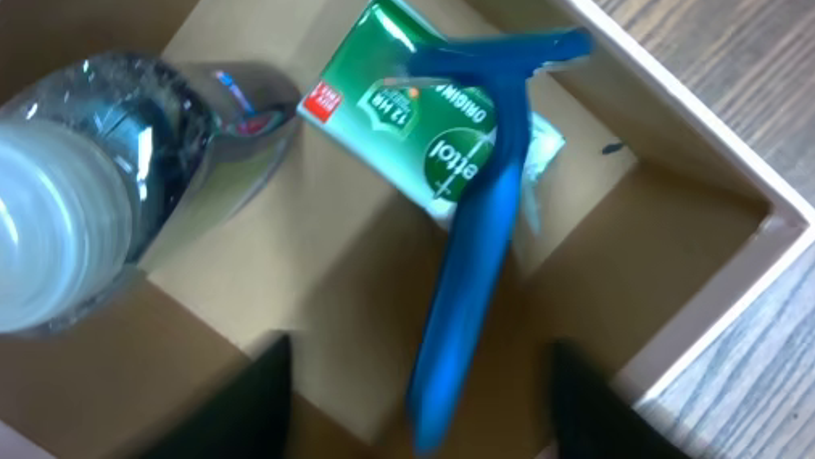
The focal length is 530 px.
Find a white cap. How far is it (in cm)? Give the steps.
Location: (20, 210)
Opposite edges: (19, 121), (19, 329)
Span in the image = 329 − 121 = 208 px
Real span ≈ 4.1 cm
Distance = focal length × real span / span in the image = 530 × 4.1 / 208 = 10.4 cm
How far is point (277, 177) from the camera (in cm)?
22.6
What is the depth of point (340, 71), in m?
0.19
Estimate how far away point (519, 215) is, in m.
0.23
